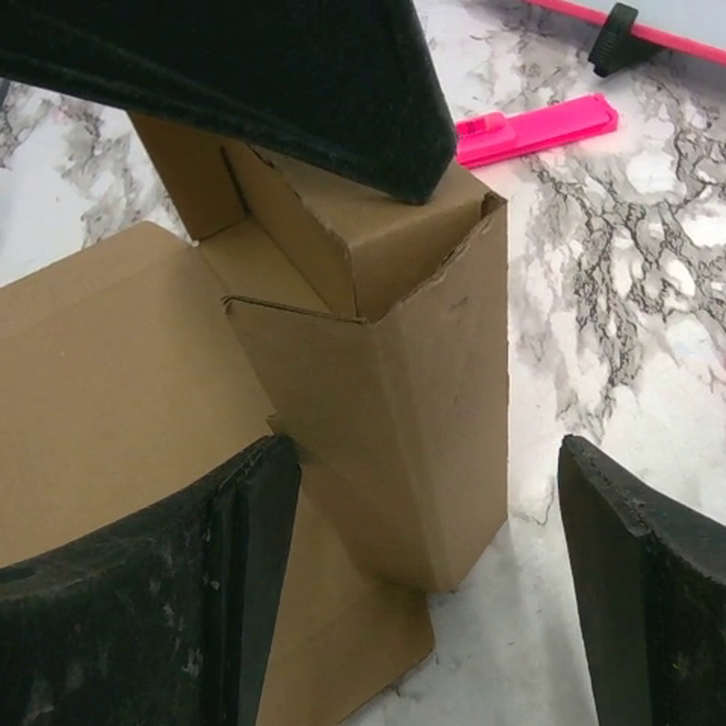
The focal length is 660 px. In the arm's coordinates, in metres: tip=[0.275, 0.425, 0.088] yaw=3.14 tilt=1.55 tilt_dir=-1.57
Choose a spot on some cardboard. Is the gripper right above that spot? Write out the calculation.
Cardboard: at (375, 348)
Spot straight below the gripper: (425, 450)
Offset right in the picture ≈ -0.003 m
Offset up in the picture ≈ -0.009 m, after correcting for the viewing angle (in raw pixels, the point is above the landing spot)
Picture right, in the arm's axes = (cos(yaw), sin(yaw)) = (cos(3.14), sin(3.14)) = (-1.000, 0.002)
Picture up, in the arm's axes = (-sin(yaw), cos(yaw)) = (-0.002, -1.000)
Move = offset right × picture right + offset up × picture up = -0.003 × (-1.000, 0.002) + (-0.009) × (-0.002, -1.000) = (0.003, 0.009) m
New position = tip + move = (0.275, 0.425) + (0.003, 0.009) = (0.278, 0.434) m
Distance to move = √(0.003² + 0.009²) = 0.009 m
Lined up (within 0.02 m)? 0.009 < 0.02, so yes
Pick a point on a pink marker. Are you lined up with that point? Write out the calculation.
Pink marker: at (499, 136)
Spot straight below the gripper: (425, 450)
Offset right in the picture ≈ 0.026 m
Offset up in the picture ≈ 0.207 m
Picture right, in the arm's axes = (cos(yaw), sin(yaw)) = (cos(3.14), sin(3.14)) = (-1.000, 0.002)
Picture up, in the arm's axes = (-sin(yaw), cos(yaw)) = (-0.002, -1.000)
Move = offset right × picture right + offset up × picture up = 0.026 × (-1.000, 0.002) + 0.207 × (-0.002, -1.000) = (-0.026, -0.207) m
New position = tip + move = (0.275, 0.425) + (-0.026, -0.207) = (0.249, 0.218) m
Distance to move = √((-0.026)² + (-0.207)²) = 0.209 m
Lined up (within 0.02 m)? 0.209 ≥ 0.02, so no
